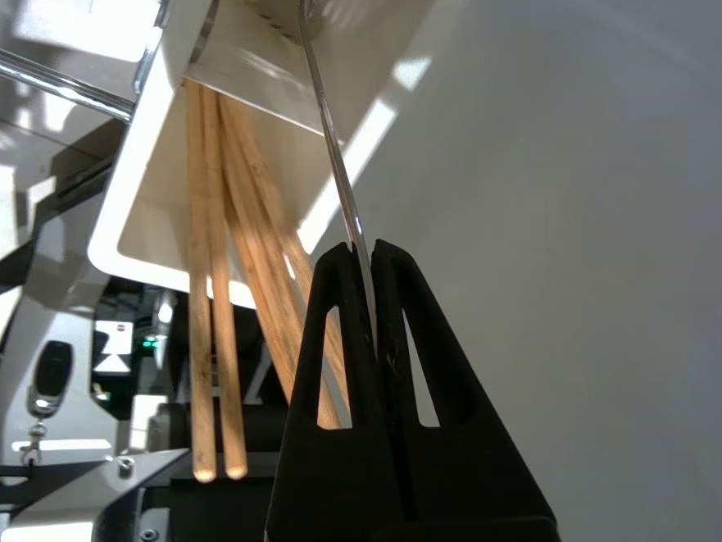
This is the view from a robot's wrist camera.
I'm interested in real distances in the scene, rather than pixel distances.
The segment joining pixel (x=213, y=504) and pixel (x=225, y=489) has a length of 1.4 cm.
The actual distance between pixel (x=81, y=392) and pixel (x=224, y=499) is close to 38.9 cm.
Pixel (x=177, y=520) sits 33.7 cm from the camera.
